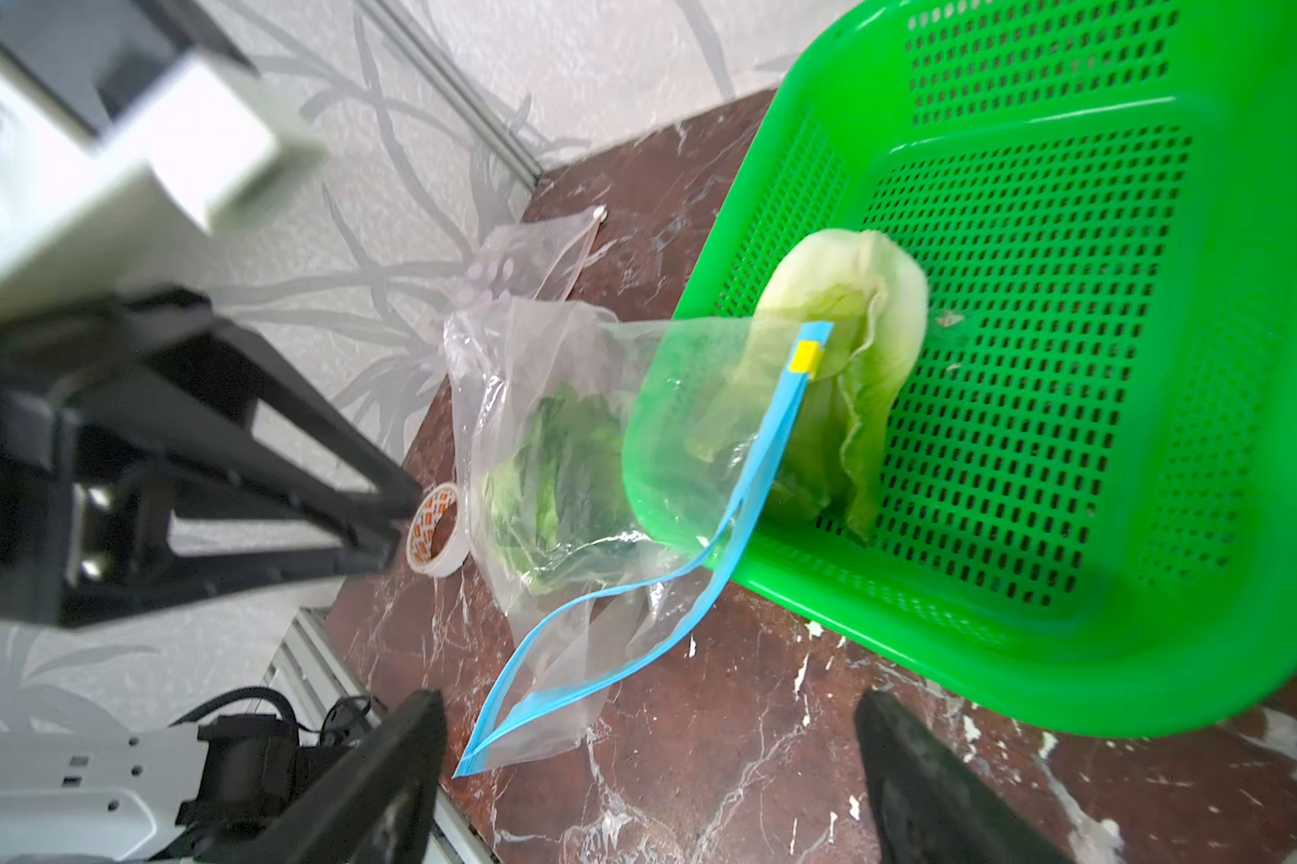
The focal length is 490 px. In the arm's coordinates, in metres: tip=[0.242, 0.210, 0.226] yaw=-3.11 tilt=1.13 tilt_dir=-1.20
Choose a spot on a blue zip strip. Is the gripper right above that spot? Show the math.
Blue zip strip: at (778, 422)
Where the gripper would land: (896, 745)
Gap right in the image ≈ 0.006 m (measured in the arm's xy plane; from this camera angle, the point appears left of the landing spot)
Gap up in the image ≈ 0.109 m
Image right, in the arm's axes = (cos(yaw), sin(yaw)) = (cos(-3.11), sin(-3.11)) = (-1.000, -0.032)
Image up, in the arm's axes = (-sin(yaw), cos(yaw)) = (0.032, -1.000)
Move = gap right × image right + gap up × image up = 0.006 × (-1.000, -0.032) + 0.109 × (0.032, -1.000) = (-0.003, -0.109) m
Goal = tip + move = (0.242, 0.210) + (-0.003, -0.109) = (0.239, 0.101) m
Length of the move = √((-0.003)² + (-0.109)²) = 0.109 m
Lined up (within 0.02 m)? 0.109 ≥ 0.02, so no
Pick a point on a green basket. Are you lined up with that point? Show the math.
Green basket: at (1101, 153)
Where the gripper would land: (896, 745)
Gap right in the image ≈ 0.191 m
Gap up in the image ≈ 0.286 m
Image right, in the arm's axes = (cos(yaw), sin(yaw)) = (cos(-3.11), sin(-3.11)) = (-1.000, -0.032)
Image up, in the arm's axes = (-sin(yaw), cos(yaw)) = (0.032, -1.000)
Move = gap right × image right + gap up × image up = 0.191 × (-1.000, -0.032) + 0.286 × (0.032, -1.000) = (-0.182, -0.292) m
Goal = tip + move = (0.242, 0.210) + (-0.182, -0.292) = (0.060, -0.082) m
Length of the move = √((-0.182)² + (-0.292)²) = 0.344 m
Lined up (within 0.02 m)? 0.344 ≥ 0.02, so no
